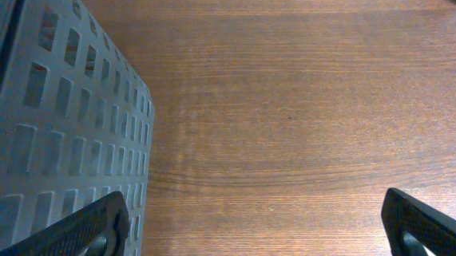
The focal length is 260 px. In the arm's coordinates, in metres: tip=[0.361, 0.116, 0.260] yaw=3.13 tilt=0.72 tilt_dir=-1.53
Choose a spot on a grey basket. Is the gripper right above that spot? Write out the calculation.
Grey basket: pixel (65, 112)
Going straight down, the gripper lands at: (264, 189)
Offset right in the picture ≈ -0.130 m
Offset up in the picture ≈ 0.052 m
Picture right, in the arm's axes = (cos(yaw), sin(yaw)) = (cos(3.13), sin(3.13)) = (-1.000, 0.012)
Picture up, in the arm's axes = (-sin(yaw), cos(yaw)) = (-0.012, -1.000)
Move = offset right × picture right + offset up × picture up = -0.130 × (-1.000, 0.012) + 0.052 × (-0.012, -1.000) = (0.129, -0.054) m
Target = tip + move = (0.361, 0.116) + (0.129, -0.054) = (0.490, 0.062) m
Length of the move = √(0.129² + (-0.054)²) = 0.140 m
Lined up (within 0.02 m)? 0.140 ≥ 0.02, so no
